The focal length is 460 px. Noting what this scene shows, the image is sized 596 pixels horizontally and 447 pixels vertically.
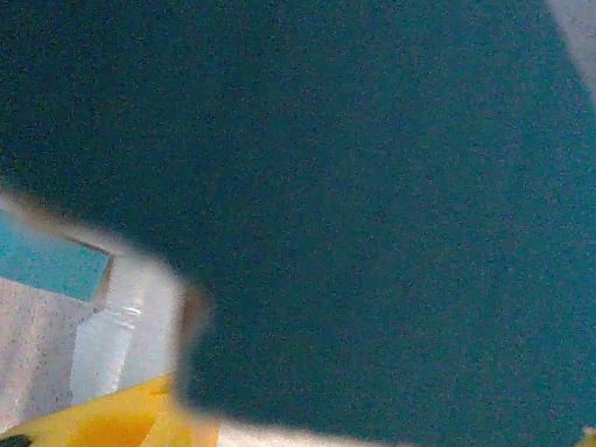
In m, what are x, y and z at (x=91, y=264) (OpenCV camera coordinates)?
(-0.104, 0.021, 0.231)

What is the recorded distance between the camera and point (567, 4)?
9.1 centimetres

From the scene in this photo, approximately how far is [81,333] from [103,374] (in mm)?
39

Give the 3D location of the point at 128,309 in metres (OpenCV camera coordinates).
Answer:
(-0.079, 0.040, 0.213)

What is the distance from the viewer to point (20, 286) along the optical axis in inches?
13.87

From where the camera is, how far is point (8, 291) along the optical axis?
14.80 inches

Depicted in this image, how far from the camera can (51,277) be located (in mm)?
220

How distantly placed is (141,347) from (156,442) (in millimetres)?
147

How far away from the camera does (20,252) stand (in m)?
0.209

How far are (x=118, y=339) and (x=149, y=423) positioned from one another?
0.163m

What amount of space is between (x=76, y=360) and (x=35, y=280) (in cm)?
5.9

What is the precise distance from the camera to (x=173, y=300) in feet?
0.609

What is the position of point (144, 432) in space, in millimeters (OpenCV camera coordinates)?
(-23, 32, 70)

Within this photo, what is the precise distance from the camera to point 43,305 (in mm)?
307

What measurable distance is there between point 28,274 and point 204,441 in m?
0.174

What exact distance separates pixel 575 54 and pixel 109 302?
0.218 meters

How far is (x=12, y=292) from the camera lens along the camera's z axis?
1.202 feet

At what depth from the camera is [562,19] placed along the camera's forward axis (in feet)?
0.300
